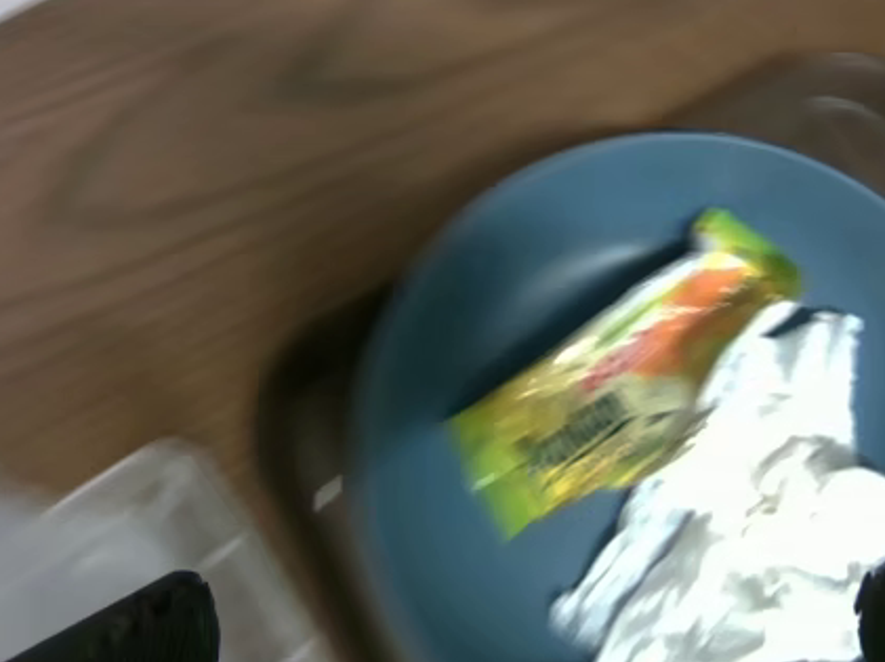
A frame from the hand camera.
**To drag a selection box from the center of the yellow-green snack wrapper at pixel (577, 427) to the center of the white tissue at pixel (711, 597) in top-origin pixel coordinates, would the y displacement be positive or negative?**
positive

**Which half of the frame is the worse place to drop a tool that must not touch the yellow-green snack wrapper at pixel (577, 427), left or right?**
right

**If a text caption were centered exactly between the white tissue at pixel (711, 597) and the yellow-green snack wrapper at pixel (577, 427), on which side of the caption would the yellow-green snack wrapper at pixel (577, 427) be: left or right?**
left

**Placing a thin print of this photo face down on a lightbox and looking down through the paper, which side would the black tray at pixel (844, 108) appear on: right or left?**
left

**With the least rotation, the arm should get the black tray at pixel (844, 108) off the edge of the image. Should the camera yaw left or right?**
left

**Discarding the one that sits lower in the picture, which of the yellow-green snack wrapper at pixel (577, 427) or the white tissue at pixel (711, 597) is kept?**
the yellow-green snack wrapper

